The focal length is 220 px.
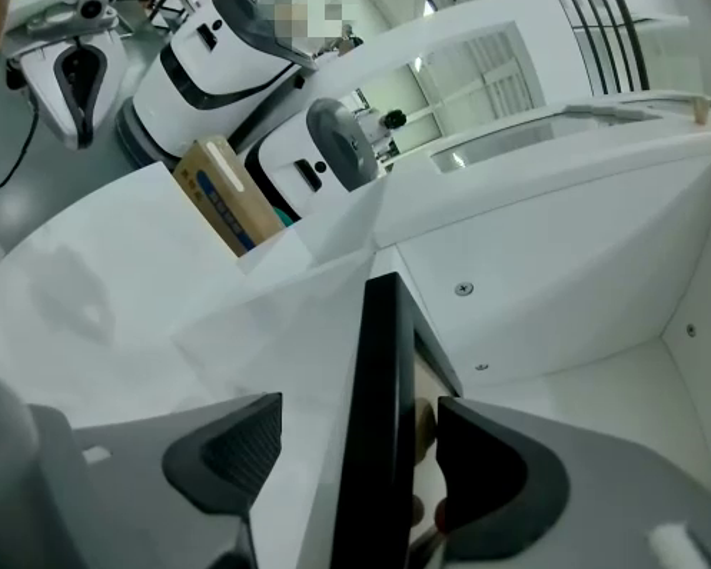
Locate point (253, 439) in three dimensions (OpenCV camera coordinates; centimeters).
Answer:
(-5.3, 8.0, 9.2)

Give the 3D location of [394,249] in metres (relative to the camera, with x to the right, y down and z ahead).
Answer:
(0.026, -0.024, 0.143)

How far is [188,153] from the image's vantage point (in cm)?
68.1

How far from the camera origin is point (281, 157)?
920 millimetres

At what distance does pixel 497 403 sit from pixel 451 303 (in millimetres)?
176

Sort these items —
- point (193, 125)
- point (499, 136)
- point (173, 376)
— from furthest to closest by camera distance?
point (193, 125), point (173, 376), point (499, 136)

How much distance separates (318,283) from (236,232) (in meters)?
0.867

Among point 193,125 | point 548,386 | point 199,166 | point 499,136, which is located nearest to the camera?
point 548,386

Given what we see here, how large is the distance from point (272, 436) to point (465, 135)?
426 mm

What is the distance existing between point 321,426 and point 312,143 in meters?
1.023

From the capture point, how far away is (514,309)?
15.6 cm

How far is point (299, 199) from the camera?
3.442 feet

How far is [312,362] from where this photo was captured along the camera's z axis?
0.947ft

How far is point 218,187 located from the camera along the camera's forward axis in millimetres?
755

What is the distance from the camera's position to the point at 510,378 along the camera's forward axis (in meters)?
0.222

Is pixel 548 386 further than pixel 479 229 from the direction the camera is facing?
Yes

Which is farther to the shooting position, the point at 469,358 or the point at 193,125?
the point at 193,125

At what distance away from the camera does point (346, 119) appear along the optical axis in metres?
0.959

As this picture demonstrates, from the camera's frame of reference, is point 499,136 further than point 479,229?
Yes

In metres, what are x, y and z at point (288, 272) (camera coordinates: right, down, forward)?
(-0.138, -0.025, 0.435)

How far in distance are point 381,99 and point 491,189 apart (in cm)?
553.8

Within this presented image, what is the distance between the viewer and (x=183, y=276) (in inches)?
18.53

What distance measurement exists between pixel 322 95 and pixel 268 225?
3.928ft
